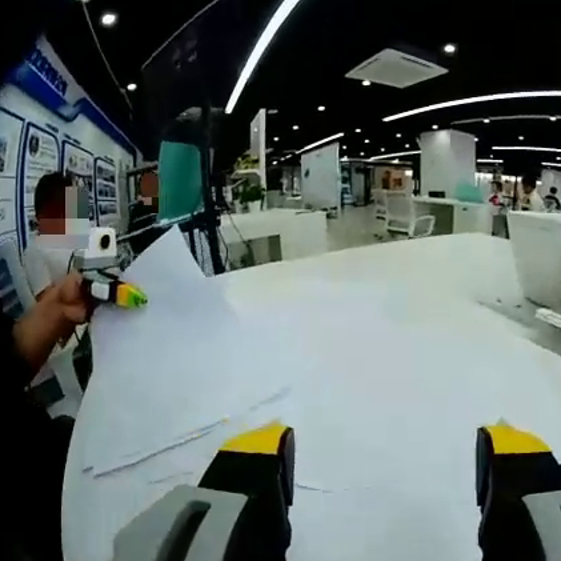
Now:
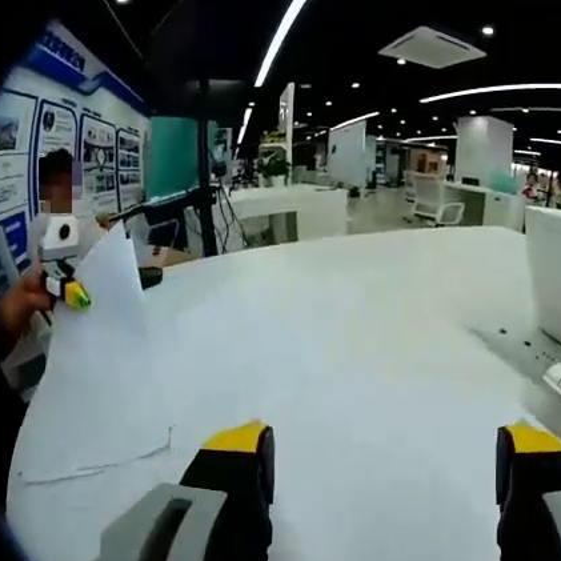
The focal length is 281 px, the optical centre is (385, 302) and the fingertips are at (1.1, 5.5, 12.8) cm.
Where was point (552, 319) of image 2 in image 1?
[534, 289]
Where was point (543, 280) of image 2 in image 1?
[526, 264]
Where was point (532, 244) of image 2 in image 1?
[515, 240]
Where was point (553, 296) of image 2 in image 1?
[533, 270]
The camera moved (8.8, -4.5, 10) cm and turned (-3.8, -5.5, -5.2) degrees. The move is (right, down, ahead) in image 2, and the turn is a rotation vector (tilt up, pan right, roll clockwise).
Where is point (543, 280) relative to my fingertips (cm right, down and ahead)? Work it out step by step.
Match in image 1: (526, 264)
Lens distortion: too large to triangulate
Estimated depth: about 25.7 cm
Right of the camera: about 16.3 cm
Down from the camera: about -2.3 cm
From the fingertips = (right, down, depth) - fingertips = (16.3, -2.3, 25.7) - (1.1, 5.5, 12.8) = (15.2, -7.8, 12.9) cm
Would closing now pinch that exact spot? no
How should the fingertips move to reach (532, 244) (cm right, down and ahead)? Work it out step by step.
Match in image 1: (515, 240)
Lens distortion: too large to triangulate
Estimated depth: about 24.2 cm
Right of the camera: about 14.3 cm
Down from the camera: about -5.6 cm
From the fingertips = (right, down, depth) - fingertips = (14.3, -5.6, 24.2) - (1.1, 5.5, 12.8) = (13.2, -11.1, 11.4) cm
Would closing now pinch that exact spot? no
